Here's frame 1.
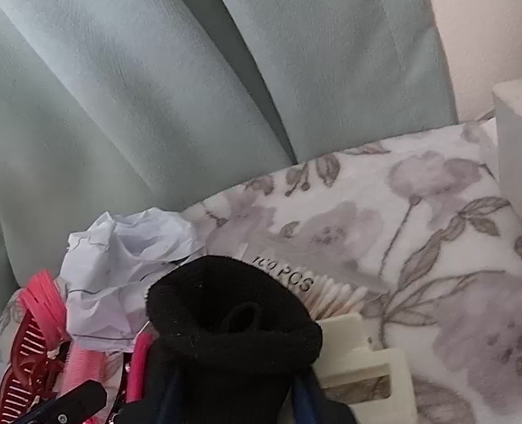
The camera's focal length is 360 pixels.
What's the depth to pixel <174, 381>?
approximately 0.093m
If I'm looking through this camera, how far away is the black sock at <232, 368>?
approximately 0.093m
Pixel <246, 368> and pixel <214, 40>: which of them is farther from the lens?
pixel <214, 40>
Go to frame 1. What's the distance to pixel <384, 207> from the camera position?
approximately 0.206m
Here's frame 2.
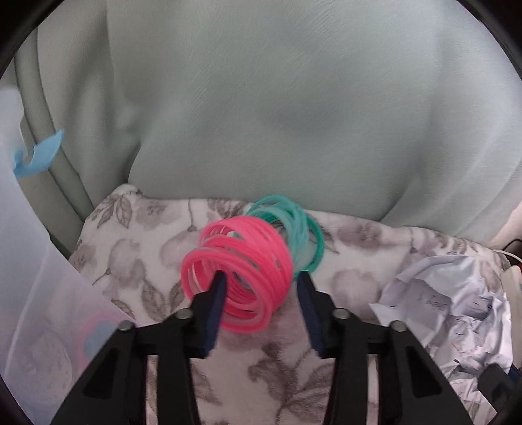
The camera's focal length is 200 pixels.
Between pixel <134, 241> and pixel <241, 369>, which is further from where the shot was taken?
pixel <134, 241>
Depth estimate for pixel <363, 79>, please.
approximately 0.087m
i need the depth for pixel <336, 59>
approximately 0.081m
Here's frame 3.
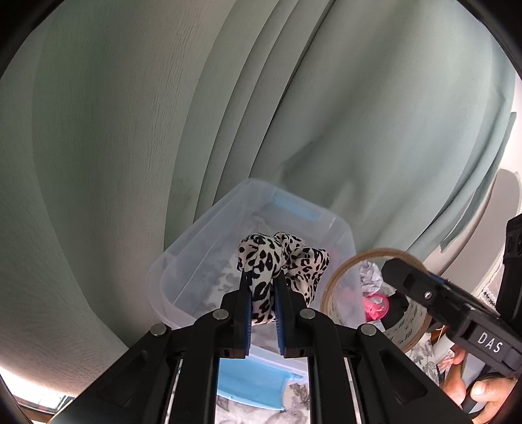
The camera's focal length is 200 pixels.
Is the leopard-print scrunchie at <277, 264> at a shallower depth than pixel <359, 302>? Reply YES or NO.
YES
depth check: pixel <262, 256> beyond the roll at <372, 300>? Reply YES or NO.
NO
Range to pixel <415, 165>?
approximately 0.336m
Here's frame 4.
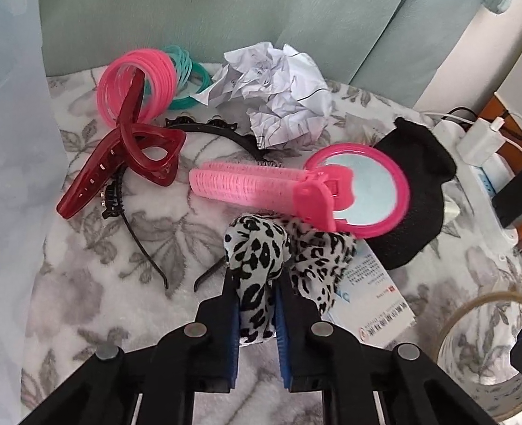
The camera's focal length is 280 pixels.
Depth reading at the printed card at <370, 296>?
approximately 0.152m
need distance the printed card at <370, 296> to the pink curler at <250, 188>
approximately 0.093m
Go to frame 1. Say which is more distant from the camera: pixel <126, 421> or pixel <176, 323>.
pixel <176, 323>
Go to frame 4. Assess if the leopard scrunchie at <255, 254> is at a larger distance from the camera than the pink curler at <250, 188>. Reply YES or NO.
NO
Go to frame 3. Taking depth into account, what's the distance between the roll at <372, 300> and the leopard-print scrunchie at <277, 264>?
approximately 0.377m
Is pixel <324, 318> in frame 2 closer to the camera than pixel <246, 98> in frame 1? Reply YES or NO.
YES
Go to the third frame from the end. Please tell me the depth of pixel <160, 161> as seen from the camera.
approximately 0.179m
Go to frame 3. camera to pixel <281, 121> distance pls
approximately 0.376m
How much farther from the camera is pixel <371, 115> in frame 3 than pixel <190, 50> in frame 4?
0.058m
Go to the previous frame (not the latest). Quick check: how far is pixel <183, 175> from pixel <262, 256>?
approximately 0.202m
